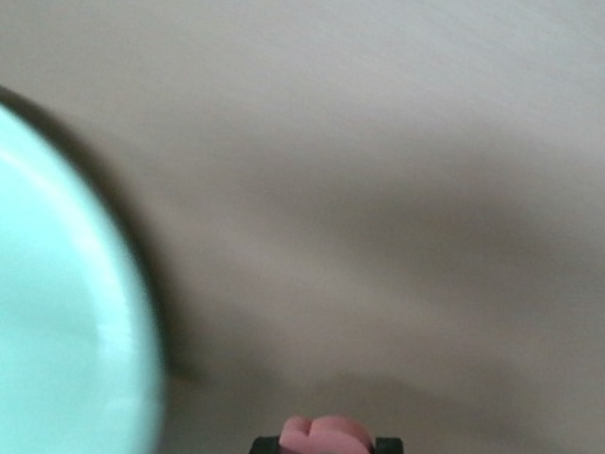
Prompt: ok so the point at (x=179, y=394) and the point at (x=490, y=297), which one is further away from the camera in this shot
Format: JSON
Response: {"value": "point at (x=179, y=394)"}

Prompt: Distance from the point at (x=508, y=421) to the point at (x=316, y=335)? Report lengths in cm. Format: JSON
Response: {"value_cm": 7.5}

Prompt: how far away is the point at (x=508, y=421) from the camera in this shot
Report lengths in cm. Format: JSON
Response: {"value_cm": 20.0}

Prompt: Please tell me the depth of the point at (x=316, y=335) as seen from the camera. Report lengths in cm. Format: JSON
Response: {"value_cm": 20.9}

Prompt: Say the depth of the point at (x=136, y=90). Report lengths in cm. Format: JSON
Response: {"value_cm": 20.4}

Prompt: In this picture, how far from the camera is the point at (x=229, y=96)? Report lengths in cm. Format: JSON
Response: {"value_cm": 19.8}

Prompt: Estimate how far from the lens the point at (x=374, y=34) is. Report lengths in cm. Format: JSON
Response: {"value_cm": 18.3}

